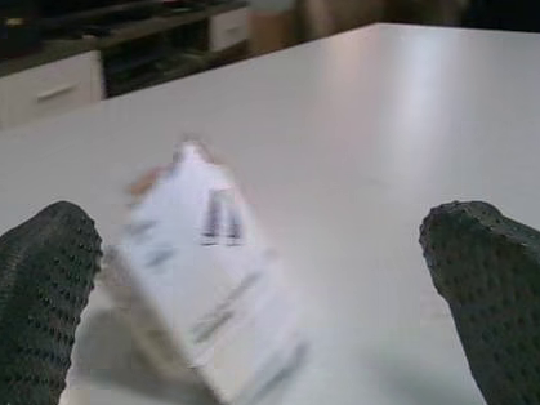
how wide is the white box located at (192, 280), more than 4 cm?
Yes
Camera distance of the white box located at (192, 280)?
I'd estimate 24.7 cm.
